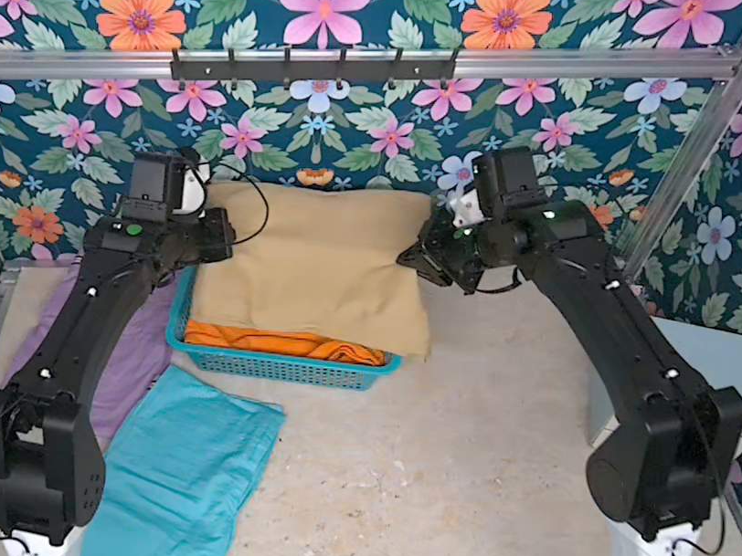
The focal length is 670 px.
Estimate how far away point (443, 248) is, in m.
0.809
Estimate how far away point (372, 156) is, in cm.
109.9
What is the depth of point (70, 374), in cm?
56.3
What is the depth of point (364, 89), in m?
1.007
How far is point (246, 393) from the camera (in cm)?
105.1
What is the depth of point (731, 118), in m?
0.997
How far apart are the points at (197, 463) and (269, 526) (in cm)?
13.4
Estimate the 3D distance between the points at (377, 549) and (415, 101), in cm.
66.0
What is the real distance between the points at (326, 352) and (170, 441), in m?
0.266
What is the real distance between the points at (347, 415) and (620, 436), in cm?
51.3
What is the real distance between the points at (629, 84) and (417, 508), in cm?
69.7
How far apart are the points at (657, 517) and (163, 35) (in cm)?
83.2
